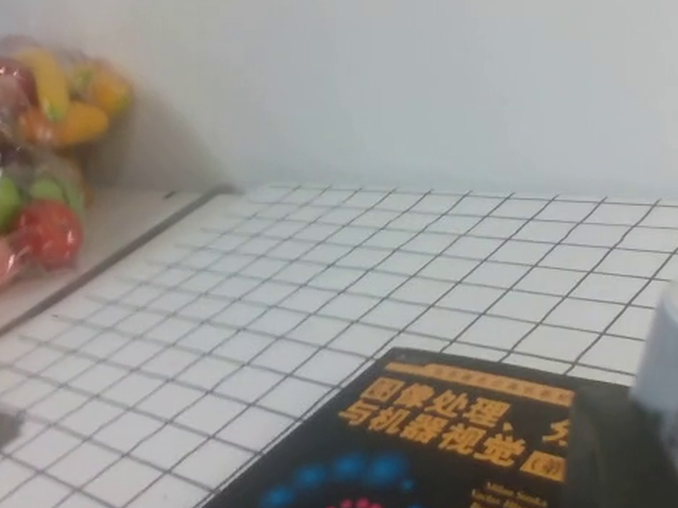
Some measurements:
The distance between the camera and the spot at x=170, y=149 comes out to 47 in.
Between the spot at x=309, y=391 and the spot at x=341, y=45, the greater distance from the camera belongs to the spot at x=341, y=45.
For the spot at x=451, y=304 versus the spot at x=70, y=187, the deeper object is the spot at x=70, y=187.
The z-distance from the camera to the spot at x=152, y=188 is 49 in.
